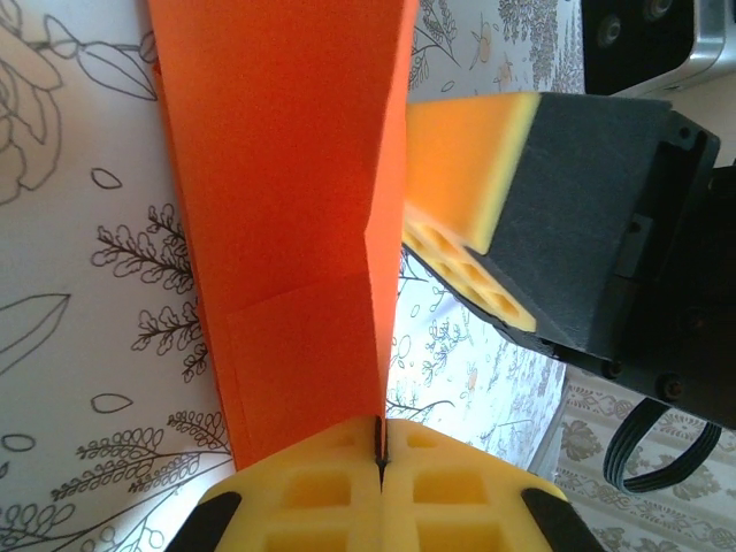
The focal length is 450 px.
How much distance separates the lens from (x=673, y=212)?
108mm

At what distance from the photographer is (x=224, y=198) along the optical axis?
0.08m

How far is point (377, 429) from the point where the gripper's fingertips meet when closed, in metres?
0.01

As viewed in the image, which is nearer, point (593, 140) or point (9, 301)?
point (9, 301)

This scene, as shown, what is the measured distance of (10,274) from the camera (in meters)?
0.06

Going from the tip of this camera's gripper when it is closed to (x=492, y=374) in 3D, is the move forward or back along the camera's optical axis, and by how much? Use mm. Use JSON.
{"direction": "forward", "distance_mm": 185}

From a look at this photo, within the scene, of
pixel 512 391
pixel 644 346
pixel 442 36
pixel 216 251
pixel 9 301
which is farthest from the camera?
pixel 512 391

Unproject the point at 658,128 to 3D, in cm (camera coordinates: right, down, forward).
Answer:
(6.3, -3.3, 9.8)

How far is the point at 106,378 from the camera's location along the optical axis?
7.4 cm

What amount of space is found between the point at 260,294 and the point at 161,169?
0.03m

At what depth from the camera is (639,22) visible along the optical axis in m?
0.13

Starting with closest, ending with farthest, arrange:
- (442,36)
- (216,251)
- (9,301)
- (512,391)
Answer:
1. (9,301)
2. (216,251)
3. (442,36)
4. (512,391)

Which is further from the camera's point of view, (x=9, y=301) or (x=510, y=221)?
(x=510, y=221)

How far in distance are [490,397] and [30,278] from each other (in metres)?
0.27

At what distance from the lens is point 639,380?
104mm

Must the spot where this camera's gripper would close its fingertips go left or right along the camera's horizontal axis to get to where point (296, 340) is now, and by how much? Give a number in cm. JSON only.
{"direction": "left", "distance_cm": 1.8}

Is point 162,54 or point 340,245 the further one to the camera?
point 340,245

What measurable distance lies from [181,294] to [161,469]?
34mm

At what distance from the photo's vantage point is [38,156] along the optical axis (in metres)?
0.06

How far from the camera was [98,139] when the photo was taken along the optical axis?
0.217 feet

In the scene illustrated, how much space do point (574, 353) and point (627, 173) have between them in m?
0.05

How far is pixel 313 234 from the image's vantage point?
0.09 meters

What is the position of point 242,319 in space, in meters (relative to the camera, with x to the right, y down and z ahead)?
(-0.026, 0.009, 0.090)

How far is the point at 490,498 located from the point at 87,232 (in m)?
0.07

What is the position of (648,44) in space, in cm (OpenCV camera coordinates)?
(8.0, -6.7, 12.8)

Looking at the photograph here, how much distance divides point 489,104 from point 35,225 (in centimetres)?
8.2

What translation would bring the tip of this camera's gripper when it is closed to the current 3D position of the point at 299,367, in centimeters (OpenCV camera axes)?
(-1.8, -1.5, 0.4)
